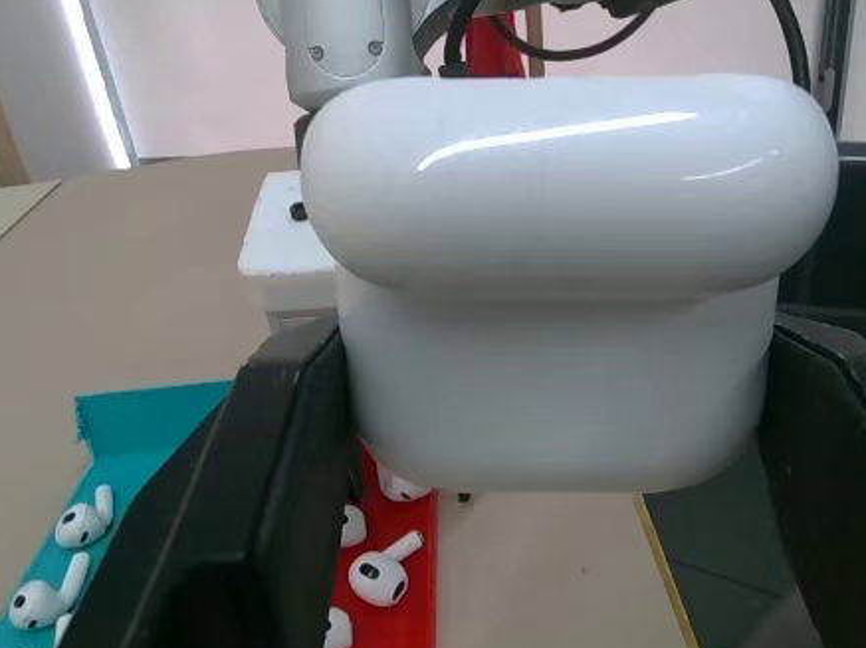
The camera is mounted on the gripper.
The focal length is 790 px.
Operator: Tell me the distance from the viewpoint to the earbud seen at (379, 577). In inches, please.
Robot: That's 9.3 in.
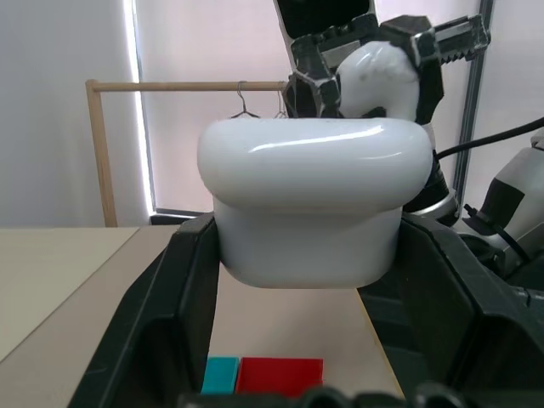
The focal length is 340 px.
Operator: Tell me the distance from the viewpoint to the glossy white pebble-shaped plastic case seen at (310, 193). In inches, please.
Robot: That's 2.9 in.
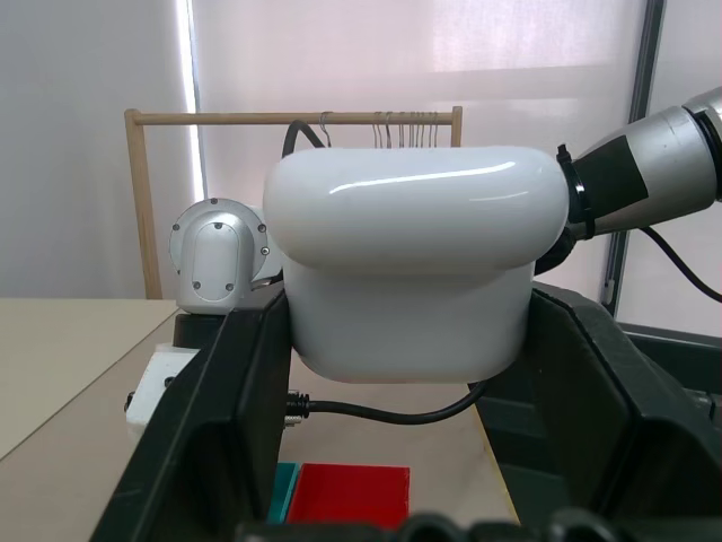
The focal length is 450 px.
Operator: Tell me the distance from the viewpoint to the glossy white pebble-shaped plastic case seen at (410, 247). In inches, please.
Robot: That's 2.9 in.
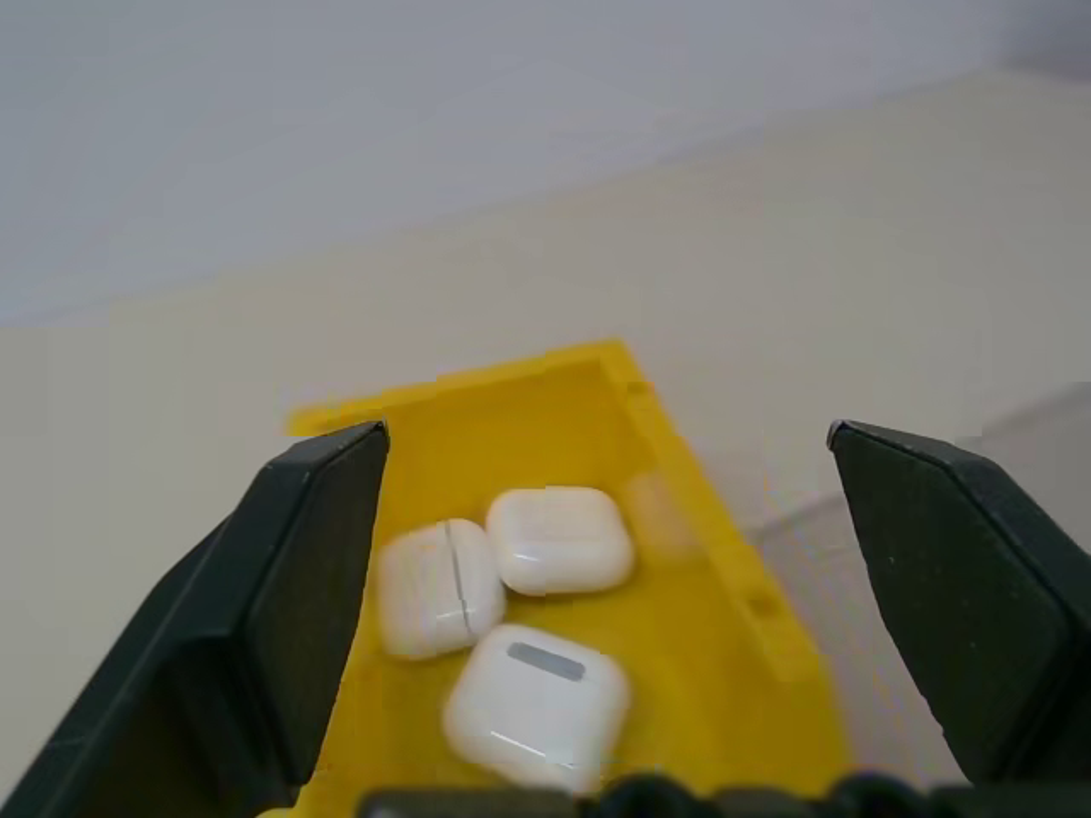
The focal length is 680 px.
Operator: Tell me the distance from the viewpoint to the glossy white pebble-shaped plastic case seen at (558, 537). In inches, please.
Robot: That's 8.8 in.
